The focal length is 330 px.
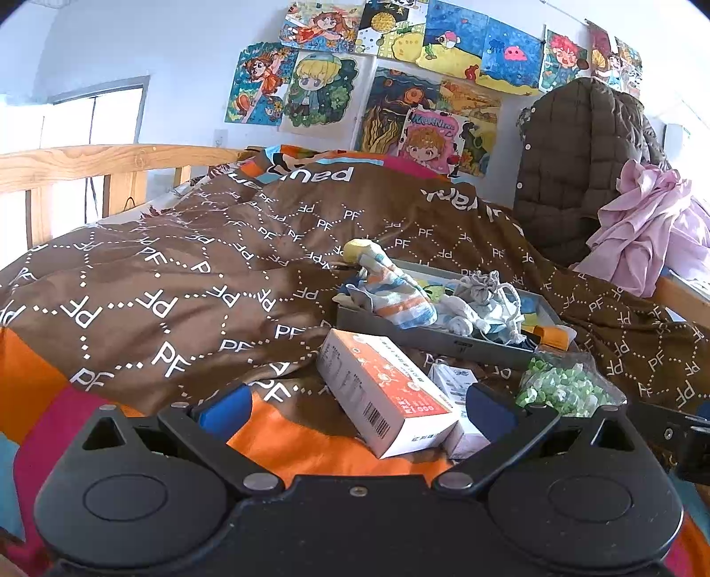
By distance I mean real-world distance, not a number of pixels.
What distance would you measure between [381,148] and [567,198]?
0.708 m

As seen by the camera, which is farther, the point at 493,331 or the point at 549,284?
the point at 549,284

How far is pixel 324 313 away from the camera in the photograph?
1.461 ft

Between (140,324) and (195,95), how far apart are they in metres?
1.354

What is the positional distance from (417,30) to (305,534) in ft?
4.842

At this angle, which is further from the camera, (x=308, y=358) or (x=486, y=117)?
(x=486, y=117)

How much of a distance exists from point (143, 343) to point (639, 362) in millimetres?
644

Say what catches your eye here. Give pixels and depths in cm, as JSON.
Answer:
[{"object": "orange-and-white box", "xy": [381, 390], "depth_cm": 25.4}, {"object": "quilt", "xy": [168, 283], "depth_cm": 28.4}, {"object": "striped sock", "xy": [390, 298], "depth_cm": 40.0}]

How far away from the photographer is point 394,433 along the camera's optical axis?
9.21 inches

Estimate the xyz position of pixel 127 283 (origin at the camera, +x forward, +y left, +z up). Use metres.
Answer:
(0.250, 0.212, 0.020)

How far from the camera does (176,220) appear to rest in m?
0.492

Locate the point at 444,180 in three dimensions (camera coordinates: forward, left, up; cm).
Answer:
(84.9, -23.5, 34.6)

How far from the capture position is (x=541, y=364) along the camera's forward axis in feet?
1.139

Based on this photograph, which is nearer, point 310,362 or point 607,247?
point 310,362

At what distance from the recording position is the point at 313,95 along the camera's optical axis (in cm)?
109.9

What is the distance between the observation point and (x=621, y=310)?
468 millimetres

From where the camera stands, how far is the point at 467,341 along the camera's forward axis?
1.298ft

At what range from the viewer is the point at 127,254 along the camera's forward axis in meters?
0.282
